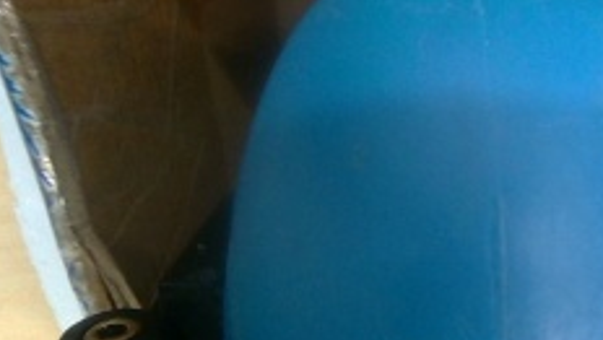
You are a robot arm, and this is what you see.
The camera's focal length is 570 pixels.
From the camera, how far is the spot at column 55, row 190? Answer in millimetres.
Looks like 88 millimetres.
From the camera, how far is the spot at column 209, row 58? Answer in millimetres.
Looks like 150 millimetres.
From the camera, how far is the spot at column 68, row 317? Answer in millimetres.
Looks like 317 millimetres.
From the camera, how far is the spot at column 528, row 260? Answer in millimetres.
Looks like 60 millimetres.
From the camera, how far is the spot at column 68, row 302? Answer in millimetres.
Looks like 313 millimetres.
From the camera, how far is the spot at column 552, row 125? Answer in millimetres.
Looks like 64 millimetres.
